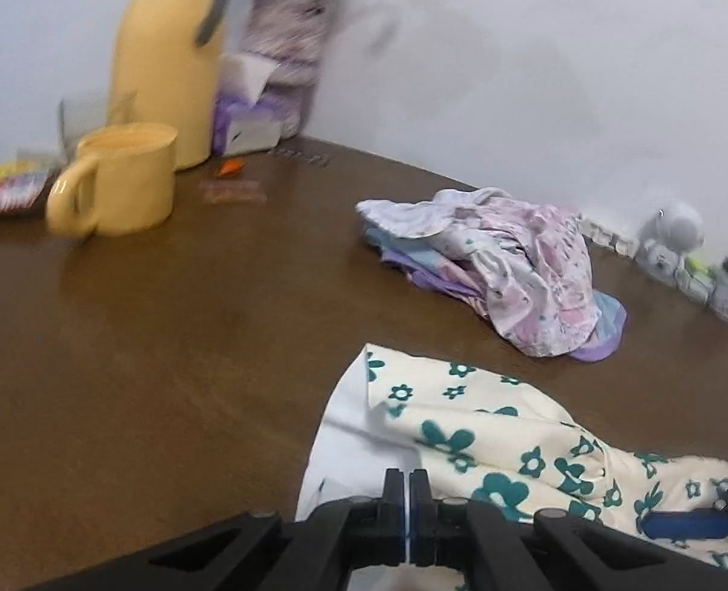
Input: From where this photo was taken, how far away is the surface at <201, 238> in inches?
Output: Somewhere near 15.1 in.
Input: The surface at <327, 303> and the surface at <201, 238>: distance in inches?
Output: It comes to 5.5 in.
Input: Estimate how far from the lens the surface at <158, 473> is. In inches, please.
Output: 7.5 in or so.
